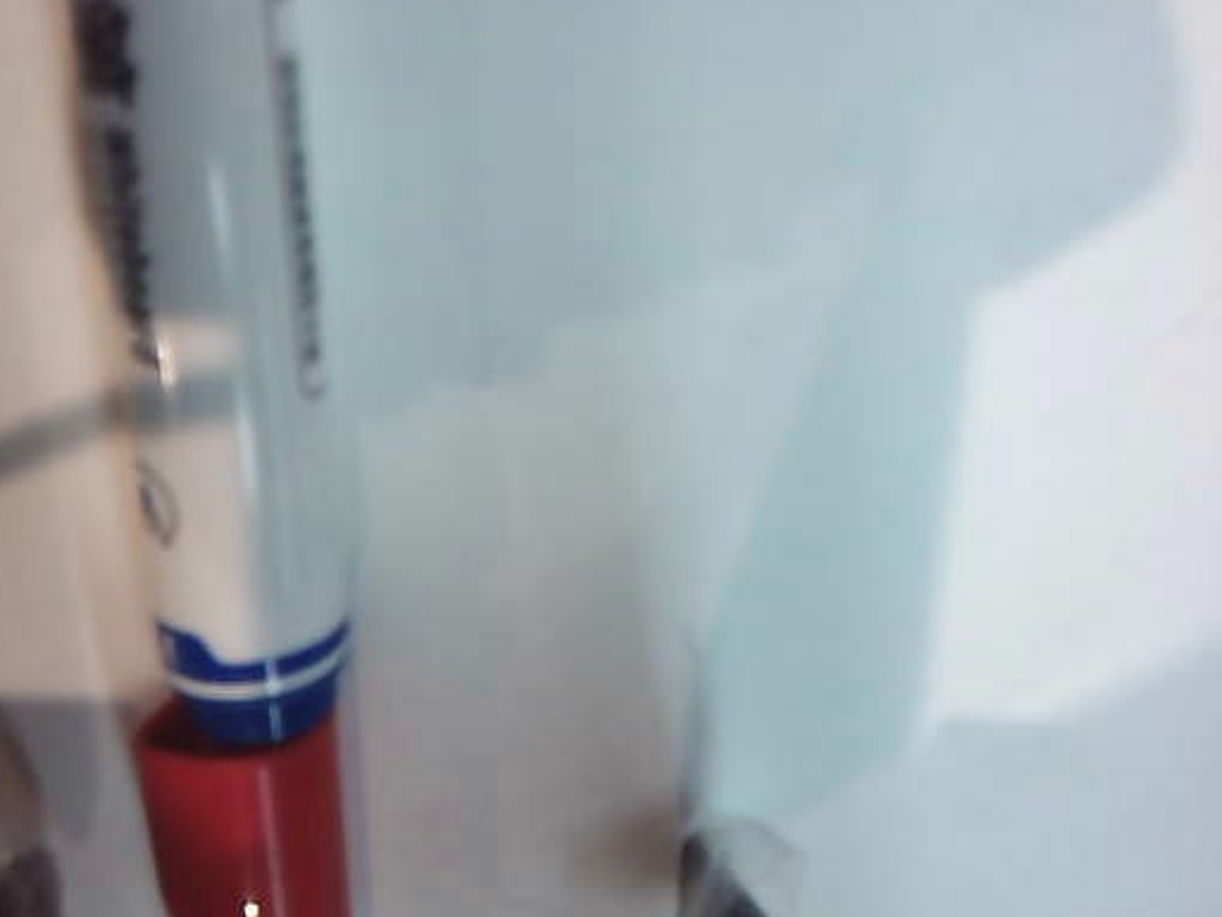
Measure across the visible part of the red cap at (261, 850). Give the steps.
True span ~ 1.6 cm
Edge pixels: (155, 859), (344, 844)
Apparent span = sqrt((344 - 155)**2 + (859 - 844)**2) = 190 px
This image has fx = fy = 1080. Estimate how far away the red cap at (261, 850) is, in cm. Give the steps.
Distance from the camera = focal length * true span / apparent span = 1080 * 1.6 / 190 = 9.1 cm
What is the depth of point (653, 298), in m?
0.087
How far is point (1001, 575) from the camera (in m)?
0.094
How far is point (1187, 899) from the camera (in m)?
0.104
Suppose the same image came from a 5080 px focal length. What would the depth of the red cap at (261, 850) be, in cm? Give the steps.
Distance from the camera = focal length * true span / apparent span = 5080 * 1.6 / 190 = 42.8 cm
